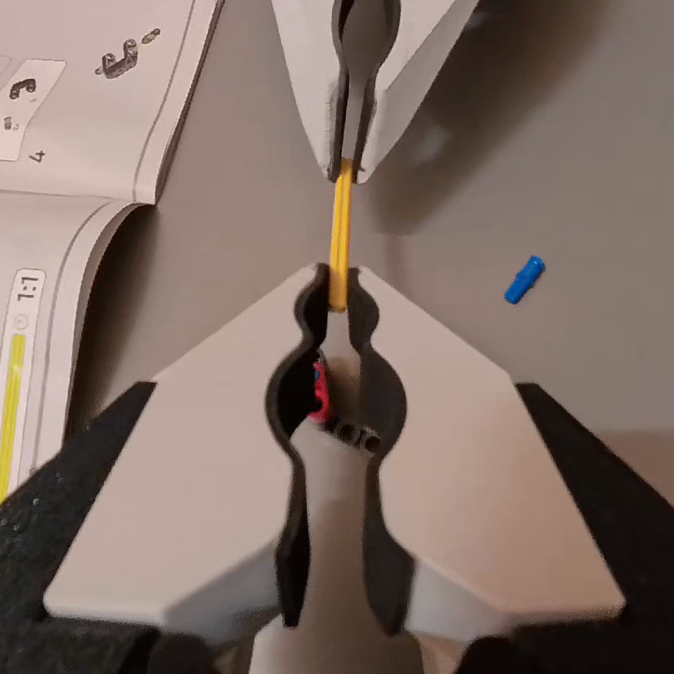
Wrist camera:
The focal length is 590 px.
| point <159, 40> camera range | 0.246 meters |
| point <616, 489> camera range | 0.079 meters |
| viewer distance to point <424, 103> | 0.218 meters |
| range point <424, 103> to point <451, 167> | 0.031 meters |
| point <366, 374> depth from viewpoint | 0.109 meters |
